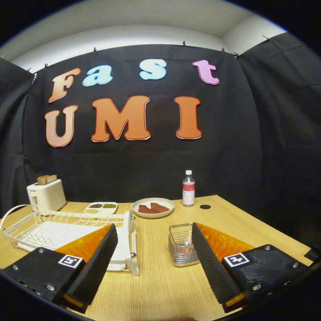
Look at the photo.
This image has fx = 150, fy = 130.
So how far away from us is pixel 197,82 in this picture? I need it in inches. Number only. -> 31.8
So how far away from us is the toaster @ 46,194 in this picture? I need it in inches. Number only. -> 18.4
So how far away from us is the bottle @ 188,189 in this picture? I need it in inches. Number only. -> 25.5
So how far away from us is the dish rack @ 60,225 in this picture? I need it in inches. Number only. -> 15.4
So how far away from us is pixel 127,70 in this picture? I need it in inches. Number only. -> 30.8
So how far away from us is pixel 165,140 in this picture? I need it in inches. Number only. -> 31.9
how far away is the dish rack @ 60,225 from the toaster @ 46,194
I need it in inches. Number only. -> 7.1
